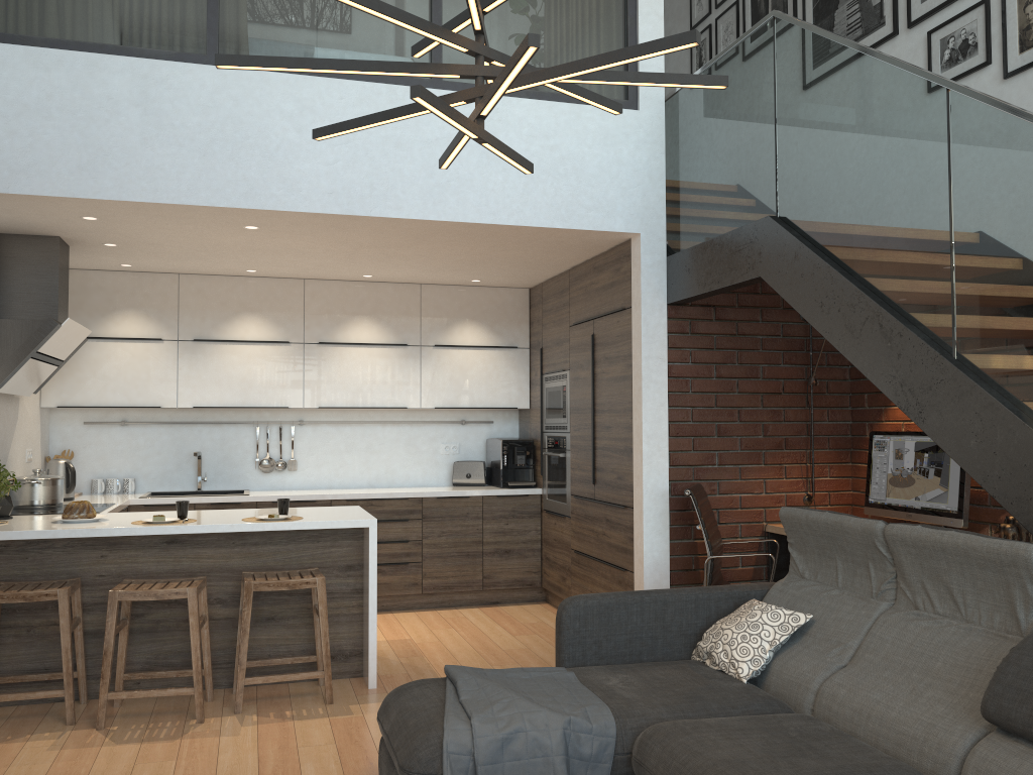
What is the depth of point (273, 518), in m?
4.52
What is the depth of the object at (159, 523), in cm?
444.6
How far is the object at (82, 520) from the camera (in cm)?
449.7
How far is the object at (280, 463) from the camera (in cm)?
669.7
